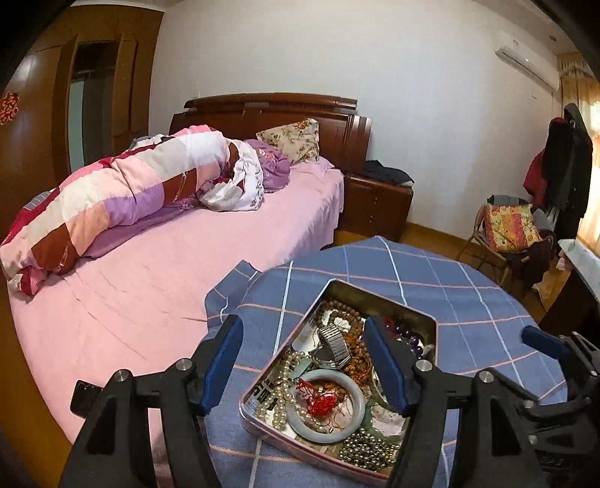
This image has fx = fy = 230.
How far is the point at [395, 85] from me, looking through this camera, in m? Answer: About 1.412 m.
For this image, is the camera closer to the point at [473, 209] or not, when compared with the point at [105, 271]? Write 1 for yes and 0 for no. Answer: 0
nearer the camera? the point at [205, 148] or the point at [489, 354] Answer: The point at [489, 354].
please estimate depth for the point at [183, 372]
I need it in m. Answer: About 0.068 m.
What is the depth value of the point at [408, 389], in m? Answer: About 0.063 m.
How much distance lies between the point at [489, 354] and the point at [473, 209], point to point, in m? Answer: About 2.110 m.
